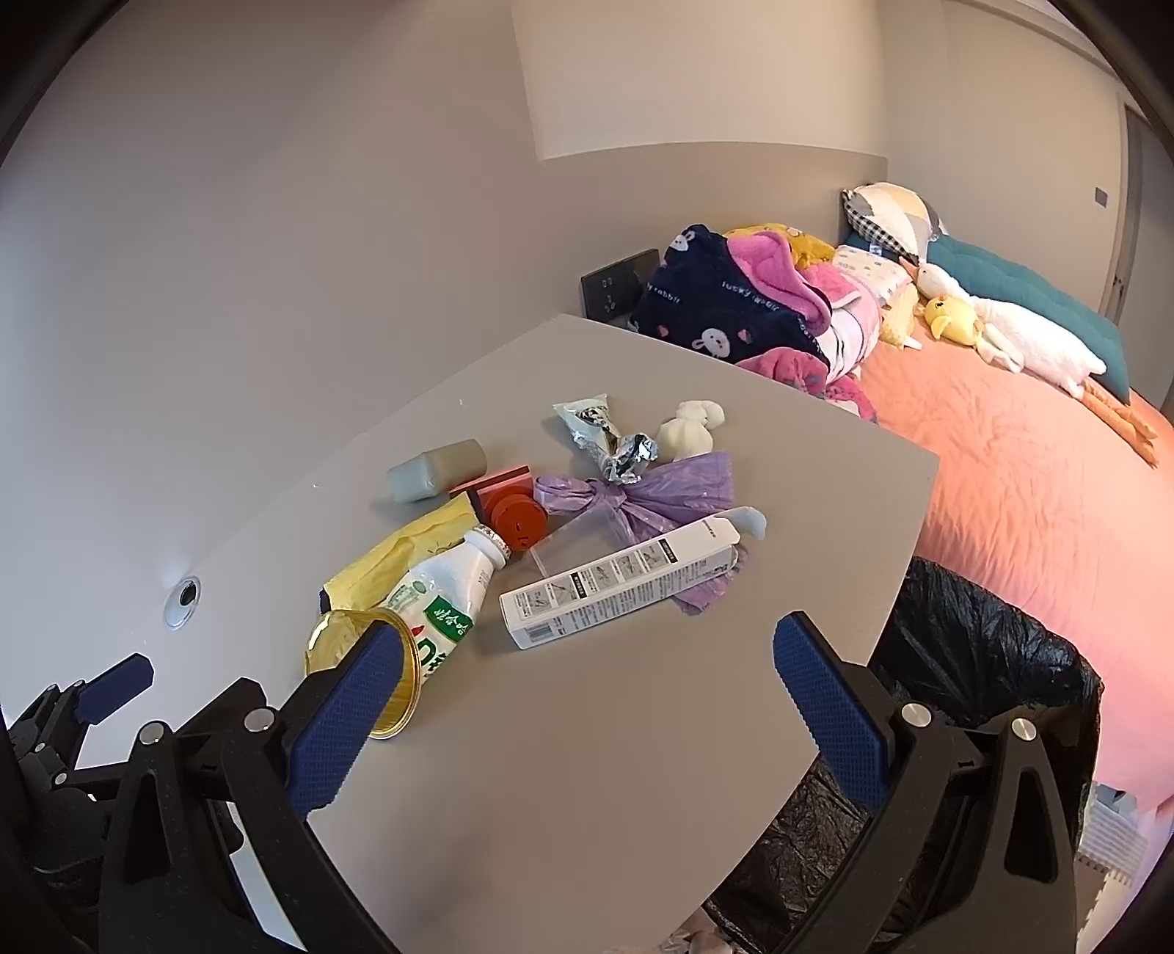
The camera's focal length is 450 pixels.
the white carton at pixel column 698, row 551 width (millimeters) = 36
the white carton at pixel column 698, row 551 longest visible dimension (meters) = 0.147
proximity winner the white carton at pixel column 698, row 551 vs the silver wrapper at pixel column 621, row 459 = white carton
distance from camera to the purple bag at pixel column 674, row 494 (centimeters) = 30.5
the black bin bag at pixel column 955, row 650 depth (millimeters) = 337
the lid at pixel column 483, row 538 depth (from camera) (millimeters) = 274
